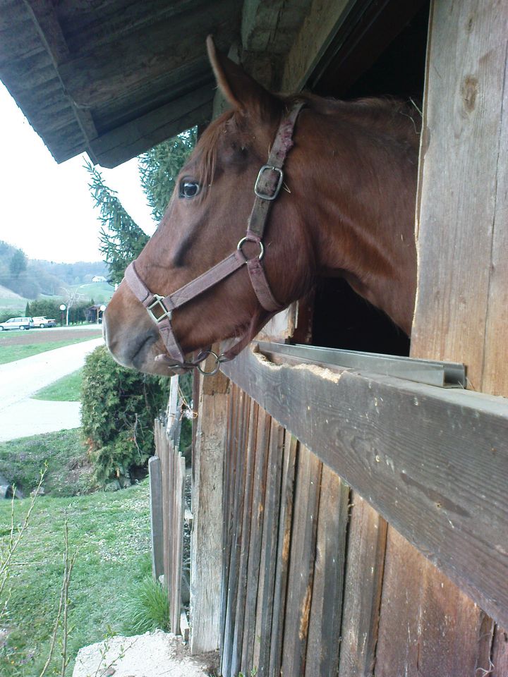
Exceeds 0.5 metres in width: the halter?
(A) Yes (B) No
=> (B) No
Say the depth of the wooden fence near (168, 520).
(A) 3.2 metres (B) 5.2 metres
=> (A) 3.2 metres
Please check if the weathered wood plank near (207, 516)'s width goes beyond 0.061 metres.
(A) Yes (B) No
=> (A) Yes
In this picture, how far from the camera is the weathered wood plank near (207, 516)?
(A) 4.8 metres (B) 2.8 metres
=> (B) 2.8 metres
